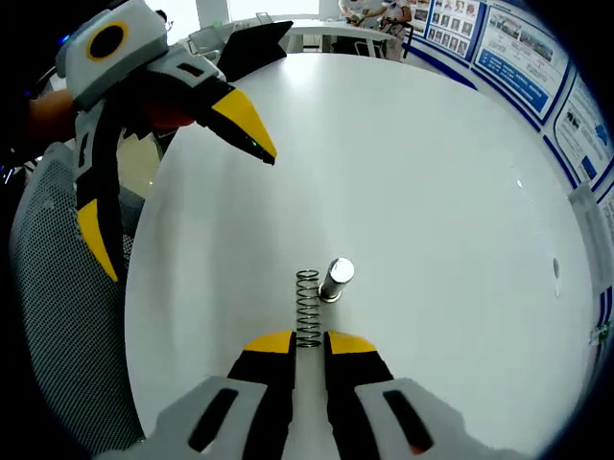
- How far does the camera sit from the spring at [307, 310] (cm)?
- 12.9 centimeters
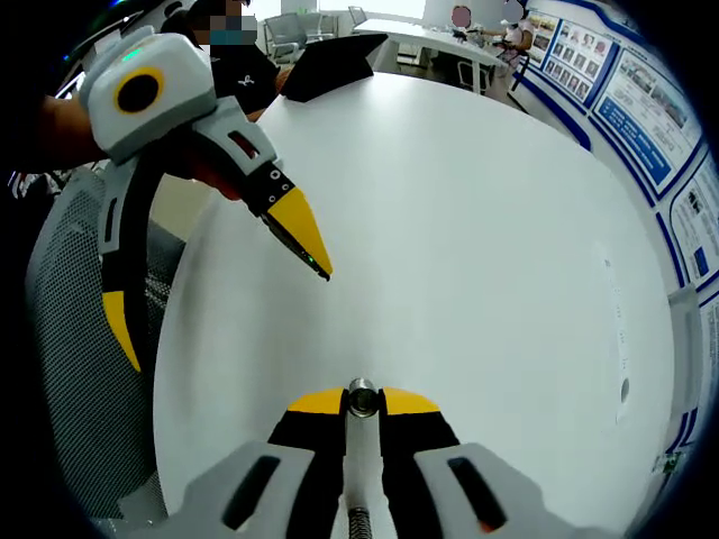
- How far does the camera sit from the spot at pixel [407, 311] (cm)?
- 18.6 centimeters
